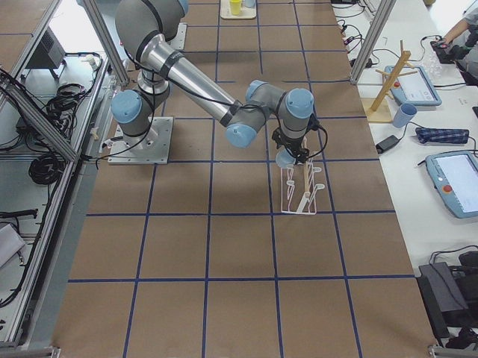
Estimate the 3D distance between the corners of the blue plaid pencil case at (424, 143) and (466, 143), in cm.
19.6
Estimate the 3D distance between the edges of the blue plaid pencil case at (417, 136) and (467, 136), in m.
0.230
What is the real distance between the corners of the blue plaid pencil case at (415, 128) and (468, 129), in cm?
24.2
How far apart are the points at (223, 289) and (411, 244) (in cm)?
75.0
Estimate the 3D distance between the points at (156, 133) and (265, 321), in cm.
85.2
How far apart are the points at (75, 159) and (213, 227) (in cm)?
147.4
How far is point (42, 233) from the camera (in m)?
1.696
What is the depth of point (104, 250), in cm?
99.9
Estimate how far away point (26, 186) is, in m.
1.863
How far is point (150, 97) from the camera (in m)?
1.076
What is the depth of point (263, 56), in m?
1.515
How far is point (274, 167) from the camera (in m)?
1.157
